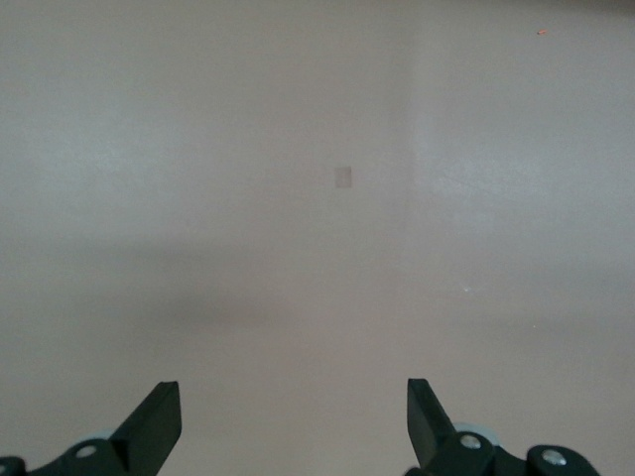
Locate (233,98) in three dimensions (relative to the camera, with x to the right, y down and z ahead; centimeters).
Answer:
(-12.4, -20.5, 54.8)

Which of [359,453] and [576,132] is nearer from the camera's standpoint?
[576,132]

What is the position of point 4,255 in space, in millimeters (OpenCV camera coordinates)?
(-472, 20, 570)

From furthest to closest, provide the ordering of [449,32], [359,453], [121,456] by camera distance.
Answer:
[359,453], [449,32], [121,456]

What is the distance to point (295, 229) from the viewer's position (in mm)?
564

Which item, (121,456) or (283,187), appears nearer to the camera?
(121,456)

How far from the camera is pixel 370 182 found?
0.558m

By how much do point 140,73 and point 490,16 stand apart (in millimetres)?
503

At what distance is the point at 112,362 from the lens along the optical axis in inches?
22.99

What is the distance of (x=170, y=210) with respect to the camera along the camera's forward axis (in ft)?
1.847

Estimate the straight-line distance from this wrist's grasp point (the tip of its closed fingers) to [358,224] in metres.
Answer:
0.414

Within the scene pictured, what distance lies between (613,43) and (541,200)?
239 mm

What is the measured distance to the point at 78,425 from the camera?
0.593m

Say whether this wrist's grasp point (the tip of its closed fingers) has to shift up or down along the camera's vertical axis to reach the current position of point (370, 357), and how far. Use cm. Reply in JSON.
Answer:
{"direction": "down", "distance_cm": 11.2}

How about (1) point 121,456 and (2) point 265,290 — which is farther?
(2) point 265,290

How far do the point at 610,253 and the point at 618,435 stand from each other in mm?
284

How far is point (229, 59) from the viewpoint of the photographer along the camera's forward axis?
21.38 inches

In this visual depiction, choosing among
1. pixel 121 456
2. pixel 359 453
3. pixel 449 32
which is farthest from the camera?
pixel 359 453

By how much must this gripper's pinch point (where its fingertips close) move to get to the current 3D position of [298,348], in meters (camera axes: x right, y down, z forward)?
(-0.024, 0.098, 0.416)

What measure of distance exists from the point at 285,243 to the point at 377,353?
217 millimetres

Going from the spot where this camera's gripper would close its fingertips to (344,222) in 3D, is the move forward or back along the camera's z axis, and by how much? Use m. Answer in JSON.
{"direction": "forward", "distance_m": 0.399}

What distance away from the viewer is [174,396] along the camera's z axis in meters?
0.145

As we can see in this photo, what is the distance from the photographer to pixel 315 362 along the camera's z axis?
1.910ft

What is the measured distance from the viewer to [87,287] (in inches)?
22.58

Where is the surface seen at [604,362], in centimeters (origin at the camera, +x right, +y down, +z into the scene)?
(43.2, 18.3, 58.0)

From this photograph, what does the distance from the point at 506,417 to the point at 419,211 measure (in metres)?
0.348

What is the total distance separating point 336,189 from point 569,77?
1.205 feet
